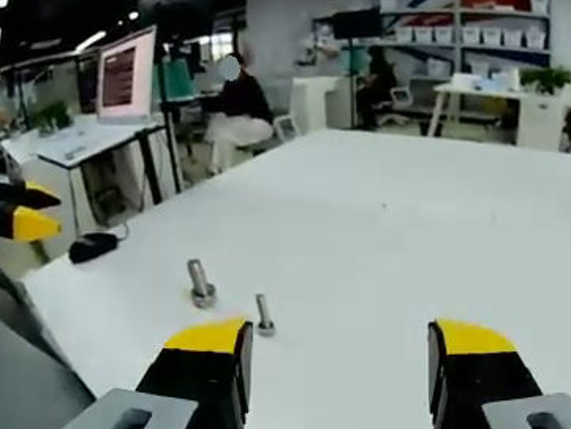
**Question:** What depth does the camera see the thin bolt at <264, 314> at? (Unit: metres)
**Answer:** I'd estimate 0.365 metres.

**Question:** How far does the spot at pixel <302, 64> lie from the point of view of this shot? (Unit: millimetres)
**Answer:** The spot at pixel <302, 64> sits about 5510 millimetres away.

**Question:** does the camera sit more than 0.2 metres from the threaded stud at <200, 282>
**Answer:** Yes.

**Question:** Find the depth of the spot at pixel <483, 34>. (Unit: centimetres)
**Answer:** Somewhere near 371.0 centimetres.

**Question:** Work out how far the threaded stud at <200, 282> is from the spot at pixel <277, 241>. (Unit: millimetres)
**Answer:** About 184 millimetres apart.

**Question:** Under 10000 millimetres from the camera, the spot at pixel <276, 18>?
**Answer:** Yes.

